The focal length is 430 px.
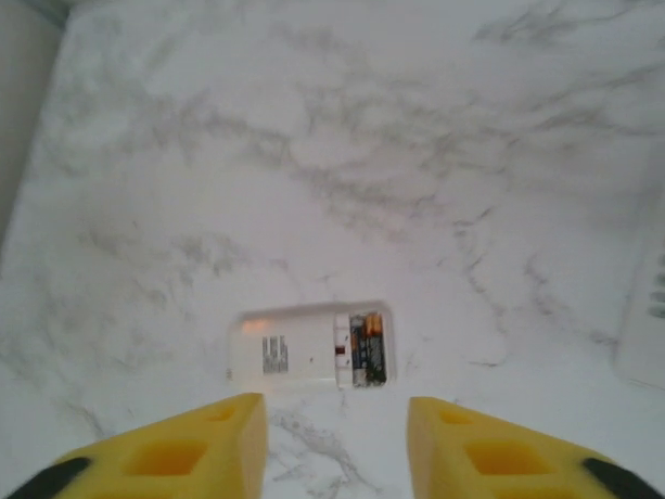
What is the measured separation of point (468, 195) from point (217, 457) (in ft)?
0.860

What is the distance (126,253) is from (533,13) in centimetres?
40.8

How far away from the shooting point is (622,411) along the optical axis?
0.742 ft

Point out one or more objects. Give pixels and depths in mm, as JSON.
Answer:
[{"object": "remote control", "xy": [286, 352], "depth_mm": 302}]

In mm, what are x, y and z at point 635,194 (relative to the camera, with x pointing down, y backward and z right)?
(-32, -249, 179)

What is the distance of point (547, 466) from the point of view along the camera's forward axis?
0.062 meters

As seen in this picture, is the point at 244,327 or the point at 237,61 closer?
the point at 244,327

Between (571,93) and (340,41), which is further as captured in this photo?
(340,41)

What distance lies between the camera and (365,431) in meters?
0.282

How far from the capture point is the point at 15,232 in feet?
1.706

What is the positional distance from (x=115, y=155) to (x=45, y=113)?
18.1 centimetres

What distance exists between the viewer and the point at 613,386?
231 millimetres

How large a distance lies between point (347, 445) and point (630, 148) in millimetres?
259

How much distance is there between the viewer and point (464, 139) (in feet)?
0.992

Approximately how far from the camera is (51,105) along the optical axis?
55.8 centimetres

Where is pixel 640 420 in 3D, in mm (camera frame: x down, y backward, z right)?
(90, -222, 163)

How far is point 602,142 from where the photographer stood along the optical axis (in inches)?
10.36

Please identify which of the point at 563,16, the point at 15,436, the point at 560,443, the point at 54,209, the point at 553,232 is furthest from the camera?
the point at 54,209
